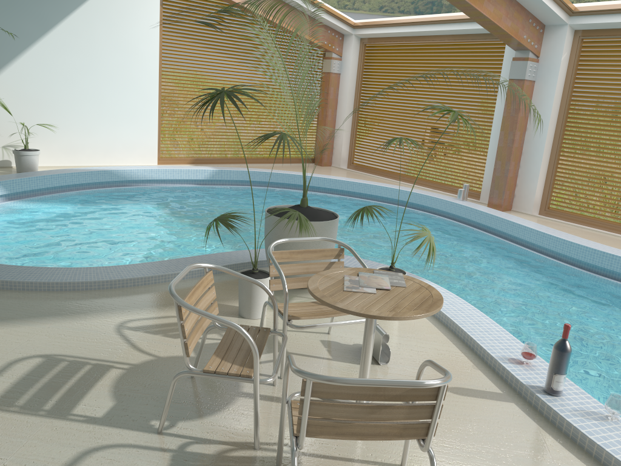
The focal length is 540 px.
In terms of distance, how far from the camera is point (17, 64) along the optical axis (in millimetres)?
8950

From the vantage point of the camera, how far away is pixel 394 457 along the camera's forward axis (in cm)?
261

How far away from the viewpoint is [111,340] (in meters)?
3.53

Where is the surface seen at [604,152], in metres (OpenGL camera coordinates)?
(4.67, 1.28, -8.53)

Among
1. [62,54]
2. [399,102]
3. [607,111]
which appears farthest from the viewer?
[399,102]

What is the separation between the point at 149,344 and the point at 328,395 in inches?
75.4

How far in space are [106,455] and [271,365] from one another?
3.84 feet

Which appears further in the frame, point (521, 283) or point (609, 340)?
point (521, 283)

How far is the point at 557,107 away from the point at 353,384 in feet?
27.3

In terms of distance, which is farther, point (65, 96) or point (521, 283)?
point (65, 96)

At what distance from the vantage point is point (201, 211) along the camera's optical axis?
8455 mm

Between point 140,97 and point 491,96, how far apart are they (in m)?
6.66

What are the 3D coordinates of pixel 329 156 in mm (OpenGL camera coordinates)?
(465, 1851, -13080)

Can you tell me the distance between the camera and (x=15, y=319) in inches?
146

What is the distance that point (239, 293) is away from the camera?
4.03 m

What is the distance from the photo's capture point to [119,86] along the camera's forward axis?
10.0 metres

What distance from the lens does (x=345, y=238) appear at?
7.59 m

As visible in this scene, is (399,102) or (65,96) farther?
(399,102)

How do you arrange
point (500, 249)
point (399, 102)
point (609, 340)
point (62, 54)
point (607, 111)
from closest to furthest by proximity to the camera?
1. point (609, 340)
2. point (500, 249)
3. point (607, 111)
4. point (62, 54)
5. point (399, 102)

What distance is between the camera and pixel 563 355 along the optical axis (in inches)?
122

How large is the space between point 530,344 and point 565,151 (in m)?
6.54

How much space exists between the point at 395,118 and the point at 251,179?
361 centimetres

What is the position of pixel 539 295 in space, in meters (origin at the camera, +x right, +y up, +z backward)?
(2.52, -0.69, -5.93)
